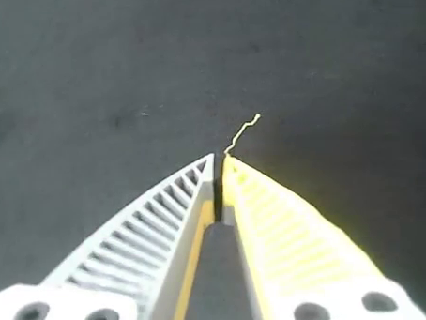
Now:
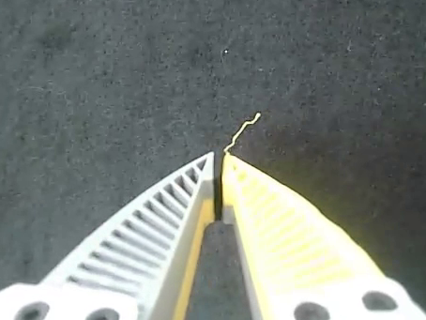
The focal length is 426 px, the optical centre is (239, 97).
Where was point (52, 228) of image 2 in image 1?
hidden
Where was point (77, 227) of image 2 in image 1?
hidden
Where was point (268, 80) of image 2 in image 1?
[195, 133]
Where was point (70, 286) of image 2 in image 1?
on the gripper
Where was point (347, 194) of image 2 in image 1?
hidden
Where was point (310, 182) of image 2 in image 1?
hidden
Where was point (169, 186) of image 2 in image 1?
on the gripper
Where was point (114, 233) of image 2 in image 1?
on the gripper
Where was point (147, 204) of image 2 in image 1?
on the gripper
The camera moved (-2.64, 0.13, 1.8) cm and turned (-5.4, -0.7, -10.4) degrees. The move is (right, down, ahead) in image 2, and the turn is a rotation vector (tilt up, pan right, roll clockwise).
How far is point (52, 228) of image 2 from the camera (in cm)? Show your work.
In image 1: hidden, so can't triangulate
Depth by eye: about 16.2 cm
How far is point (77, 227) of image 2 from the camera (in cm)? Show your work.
In image 1: hidden, so can't triangulate
Depth by eye: about 16.0 cm
